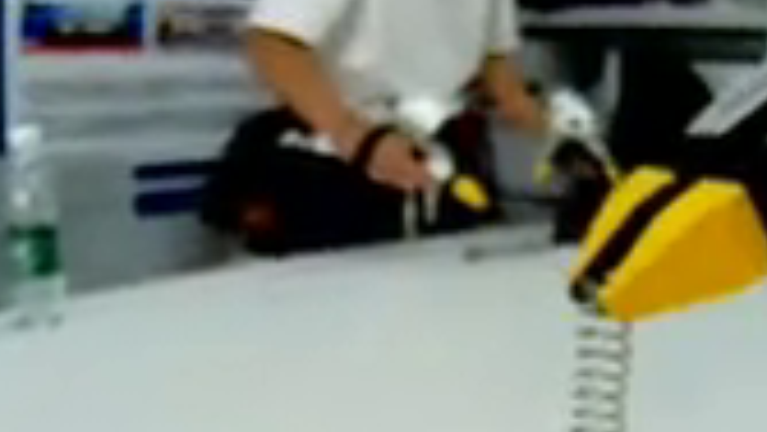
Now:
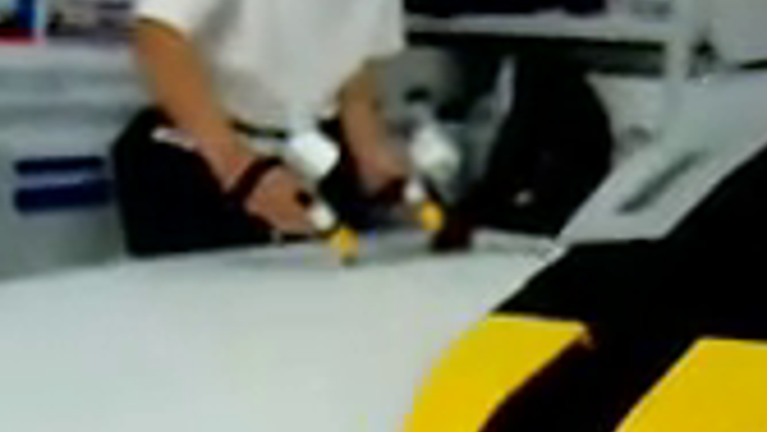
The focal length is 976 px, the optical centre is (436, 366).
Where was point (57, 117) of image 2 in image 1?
[173, 122]
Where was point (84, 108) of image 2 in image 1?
[201, 112]
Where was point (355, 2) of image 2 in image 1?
[471, 0]
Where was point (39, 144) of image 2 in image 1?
[157, 149]
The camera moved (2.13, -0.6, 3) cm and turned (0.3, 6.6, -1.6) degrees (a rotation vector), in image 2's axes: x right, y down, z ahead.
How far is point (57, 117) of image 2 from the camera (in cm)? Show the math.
Same point in image 1: (173, 122)
Lens distortion: too large to triangulate
Depth ≈ 251.6 cm
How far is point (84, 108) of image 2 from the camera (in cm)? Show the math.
Same point in image 1: (201, 112)
Lens distortion: too large to triangulate
Depth ≈ 257.9 cm
